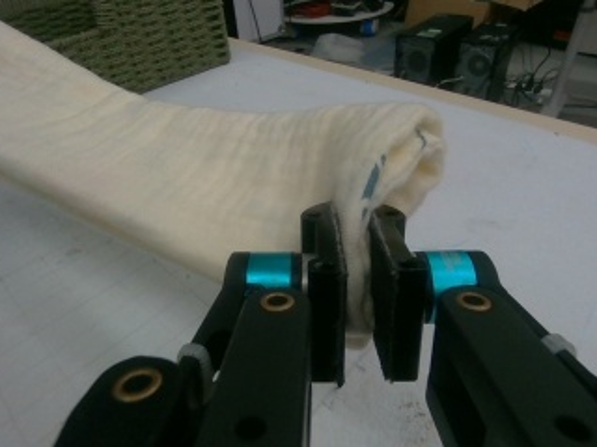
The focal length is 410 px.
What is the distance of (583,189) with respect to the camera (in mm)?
281

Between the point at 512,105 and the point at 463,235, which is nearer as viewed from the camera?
the point at 463,235

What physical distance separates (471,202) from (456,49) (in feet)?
5.330

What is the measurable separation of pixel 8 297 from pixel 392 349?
244mm

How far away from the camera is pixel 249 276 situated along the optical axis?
0.255ft

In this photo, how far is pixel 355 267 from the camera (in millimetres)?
92

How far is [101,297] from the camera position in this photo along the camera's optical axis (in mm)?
232

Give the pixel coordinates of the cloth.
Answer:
(144,168)

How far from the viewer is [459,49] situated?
1662 mm

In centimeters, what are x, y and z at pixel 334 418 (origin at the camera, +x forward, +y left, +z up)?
(17.2, -1.6, -8.3)

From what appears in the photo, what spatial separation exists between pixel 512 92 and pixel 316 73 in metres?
1.790

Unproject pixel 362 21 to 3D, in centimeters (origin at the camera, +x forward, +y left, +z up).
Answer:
(278.7, -44.7, 140.3)

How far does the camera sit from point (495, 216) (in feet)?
0.869

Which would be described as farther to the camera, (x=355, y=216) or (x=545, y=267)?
(x=545, y=267)

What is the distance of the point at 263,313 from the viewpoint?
0.213ft

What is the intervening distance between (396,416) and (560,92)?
1852 millimetres

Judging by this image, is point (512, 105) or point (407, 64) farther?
point (512, 105)

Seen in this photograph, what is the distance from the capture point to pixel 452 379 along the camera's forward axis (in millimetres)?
66
